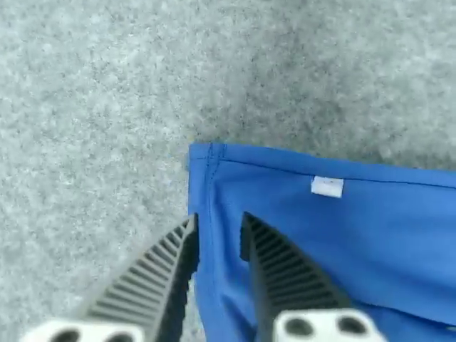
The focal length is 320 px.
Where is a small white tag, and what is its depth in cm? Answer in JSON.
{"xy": [327, 187], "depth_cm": 15.5}
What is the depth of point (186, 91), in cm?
17.6
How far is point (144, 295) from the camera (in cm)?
8.7
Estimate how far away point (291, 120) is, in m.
0.17
